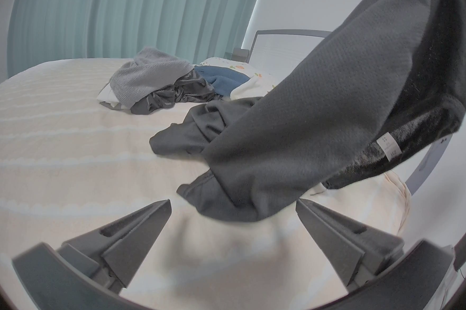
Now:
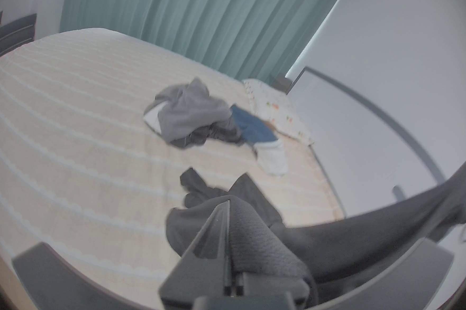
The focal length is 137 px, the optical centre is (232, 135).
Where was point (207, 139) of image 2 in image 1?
[177, 103]
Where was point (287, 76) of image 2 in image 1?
[242, 47]
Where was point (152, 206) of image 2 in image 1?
[117, 177]
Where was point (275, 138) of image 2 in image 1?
[250, 77]
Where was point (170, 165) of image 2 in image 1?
[135, 129]
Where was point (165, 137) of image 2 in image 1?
[124, 104]
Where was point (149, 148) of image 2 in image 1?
[107, 121]
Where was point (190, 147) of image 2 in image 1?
[157, 111]
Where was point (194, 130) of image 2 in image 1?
[157, 90]
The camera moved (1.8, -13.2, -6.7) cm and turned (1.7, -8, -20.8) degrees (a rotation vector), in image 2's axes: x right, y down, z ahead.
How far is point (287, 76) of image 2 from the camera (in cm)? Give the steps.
Same point in image 1: (242, 47)
Lens distortion: too large to triangulate
Estimated depth ~ 143.7 cm
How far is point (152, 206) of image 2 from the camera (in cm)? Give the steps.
Same point in image 1: (117, 177)
Lens distortion: too large to triangulate
Estimated depth ~ 22.4 cm
